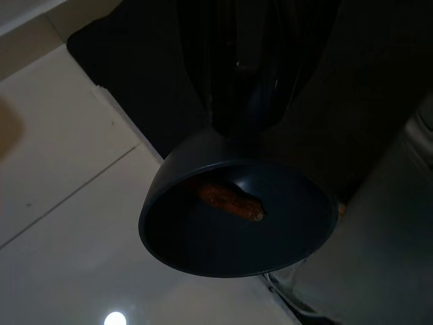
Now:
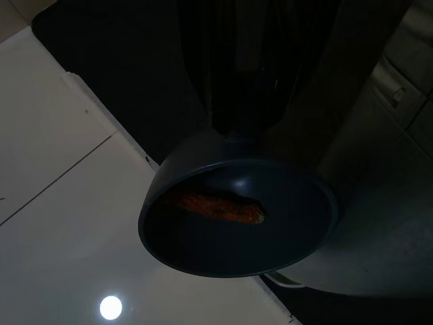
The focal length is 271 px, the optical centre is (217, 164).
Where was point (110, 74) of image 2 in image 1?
[136, 89]
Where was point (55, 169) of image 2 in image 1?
[80, 177]
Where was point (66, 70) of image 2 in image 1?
[96, 84]
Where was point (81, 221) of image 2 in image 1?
[102, 228]
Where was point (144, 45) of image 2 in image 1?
[169, 63]
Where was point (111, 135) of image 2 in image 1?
[134, 147]
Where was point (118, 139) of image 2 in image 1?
[141, 151]
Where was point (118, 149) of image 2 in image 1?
[140, 160]
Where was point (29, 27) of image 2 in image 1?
[64, 44]
